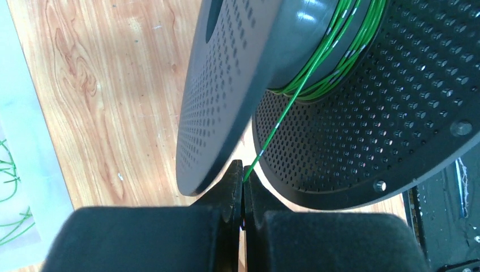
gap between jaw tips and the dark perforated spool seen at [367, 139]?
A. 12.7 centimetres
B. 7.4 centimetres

B

